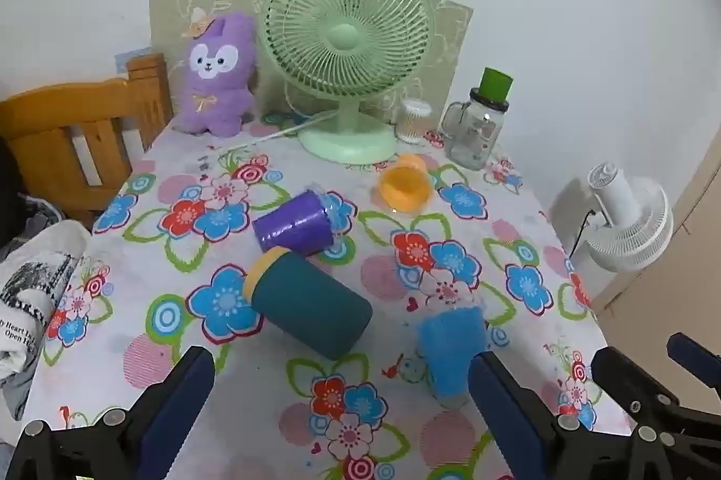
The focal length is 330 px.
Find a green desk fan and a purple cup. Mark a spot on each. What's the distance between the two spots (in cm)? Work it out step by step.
Green desk fan: pixel (346, 24), depth ≈ 30.5 cm
Purple cup: pixel (299, 224), depth ≈ 32.8 cm
Gap in the image plane ≈ 24.0 cm
Depth gap = 32.8 - 30.5 = 2.3 cm
Straight-line distance = √(gap in the image plane² + depth gap²) = √(24.0² + 2.3²) = 24.1 cm
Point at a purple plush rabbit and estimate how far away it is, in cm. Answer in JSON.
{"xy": [223, 53], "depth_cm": 43.8}
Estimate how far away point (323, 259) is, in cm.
37.5
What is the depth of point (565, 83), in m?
0.53
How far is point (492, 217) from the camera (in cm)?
47.1
